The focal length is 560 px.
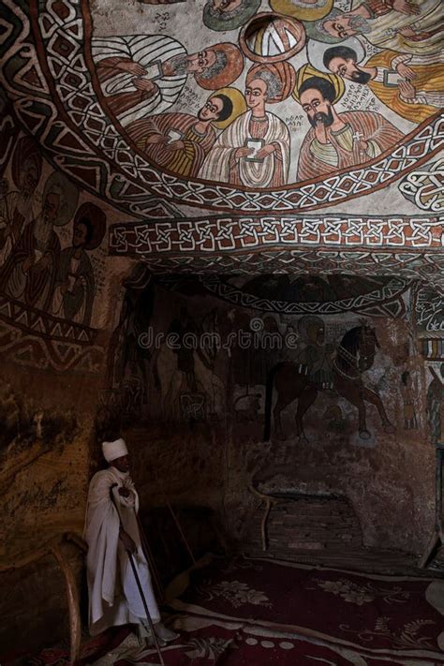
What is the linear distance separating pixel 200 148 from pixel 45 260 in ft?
5.08

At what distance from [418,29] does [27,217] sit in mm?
2947

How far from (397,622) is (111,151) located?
5118mm

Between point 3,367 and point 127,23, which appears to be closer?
point 127,23

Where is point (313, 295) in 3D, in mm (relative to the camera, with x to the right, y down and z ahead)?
(1314, -539, 8016)

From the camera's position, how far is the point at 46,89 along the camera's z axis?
11.7 ft

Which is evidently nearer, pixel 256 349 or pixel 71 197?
pixel 71 197

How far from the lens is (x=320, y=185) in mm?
4477

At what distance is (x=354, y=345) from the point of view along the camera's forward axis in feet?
26.8

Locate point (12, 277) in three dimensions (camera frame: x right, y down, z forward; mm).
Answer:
(-1555, -411, 4137)

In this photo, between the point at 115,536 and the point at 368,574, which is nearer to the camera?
the point at 115,536

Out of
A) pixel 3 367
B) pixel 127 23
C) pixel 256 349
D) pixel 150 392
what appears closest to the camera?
pixel 127 23

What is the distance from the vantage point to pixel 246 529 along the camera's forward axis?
26.6ft

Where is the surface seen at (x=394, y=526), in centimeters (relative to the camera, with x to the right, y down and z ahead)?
(239, 268, 771)

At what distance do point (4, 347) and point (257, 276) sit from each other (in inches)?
169

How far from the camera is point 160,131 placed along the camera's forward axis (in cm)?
407

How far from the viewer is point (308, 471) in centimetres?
826

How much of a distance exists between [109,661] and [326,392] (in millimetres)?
4851

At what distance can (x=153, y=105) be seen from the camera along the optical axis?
3.84m

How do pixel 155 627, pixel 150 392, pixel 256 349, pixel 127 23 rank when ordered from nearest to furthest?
pixel 127 23 < pixel 155 627 < pixel 150 392 < pixel 256 349

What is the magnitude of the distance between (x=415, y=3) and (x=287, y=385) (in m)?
5.98

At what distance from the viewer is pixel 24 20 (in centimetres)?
307

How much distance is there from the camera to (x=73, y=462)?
5098mm
